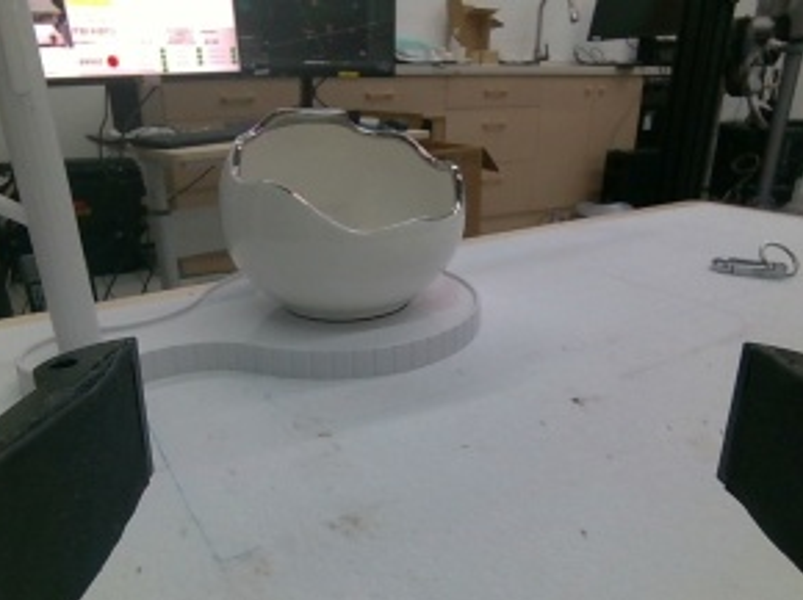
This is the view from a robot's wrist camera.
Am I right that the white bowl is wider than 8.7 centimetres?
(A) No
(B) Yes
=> (B) Yes
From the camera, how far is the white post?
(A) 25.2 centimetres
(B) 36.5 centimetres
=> (A) 25.2 centimetres
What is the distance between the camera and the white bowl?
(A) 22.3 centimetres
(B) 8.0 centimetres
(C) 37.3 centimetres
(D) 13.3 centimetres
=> (C) 37.3 centimetres
